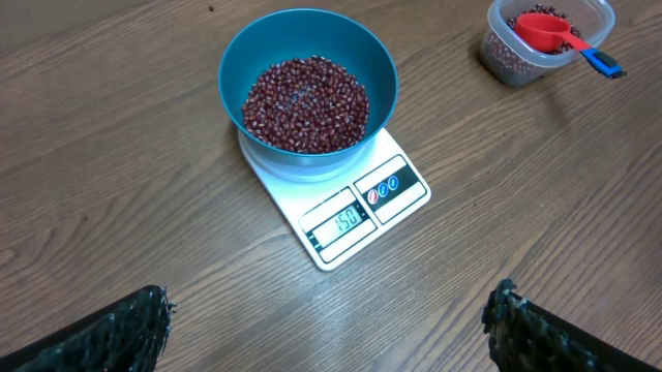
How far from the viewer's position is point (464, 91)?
17.78 inches

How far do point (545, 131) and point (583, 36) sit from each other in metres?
0.146

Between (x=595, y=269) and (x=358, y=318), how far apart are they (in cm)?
28.0

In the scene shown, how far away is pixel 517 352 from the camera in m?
0.084

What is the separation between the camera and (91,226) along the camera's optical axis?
0.341m

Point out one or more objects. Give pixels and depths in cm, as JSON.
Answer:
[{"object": "beans", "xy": [306, 103], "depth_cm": 35.8}, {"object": "bowl", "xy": [308, 62], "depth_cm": 37.5}, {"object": "scale", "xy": [347, 207], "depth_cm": 35.5}]

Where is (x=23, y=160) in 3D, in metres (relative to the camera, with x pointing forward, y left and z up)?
(0.360, 0.334, 0.029)

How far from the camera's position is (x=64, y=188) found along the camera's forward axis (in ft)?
1.157

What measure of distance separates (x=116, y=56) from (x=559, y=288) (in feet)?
1.948

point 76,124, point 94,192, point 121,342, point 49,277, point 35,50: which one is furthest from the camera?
point 35,50

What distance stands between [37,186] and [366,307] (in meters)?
0.367

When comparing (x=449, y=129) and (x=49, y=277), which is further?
(x=449, y=129)

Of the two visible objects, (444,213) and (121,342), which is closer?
(121,342)

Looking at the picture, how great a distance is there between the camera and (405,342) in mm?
331

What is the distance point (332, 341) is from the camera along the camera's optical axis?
0.325 m

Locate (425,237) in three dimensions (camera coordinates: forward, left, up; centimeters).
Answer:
(37.2, -10.4, -5.5)

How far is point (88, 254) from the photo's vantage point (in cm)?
33.1

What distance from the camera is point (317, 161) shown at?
301 millimetres
